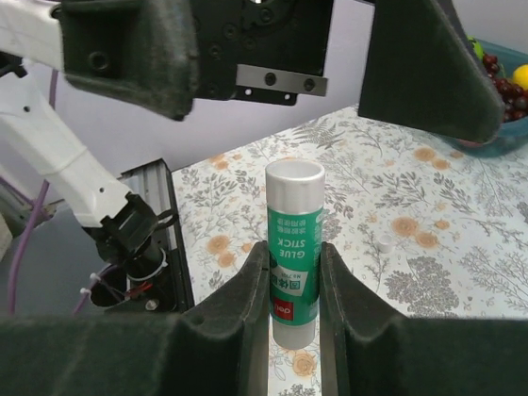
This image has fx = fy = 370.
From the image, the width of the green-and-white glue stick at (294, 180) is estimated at 0.7 in.
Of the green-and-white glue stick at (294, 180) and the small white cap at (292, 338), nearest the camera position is the green-and-white glue stick.
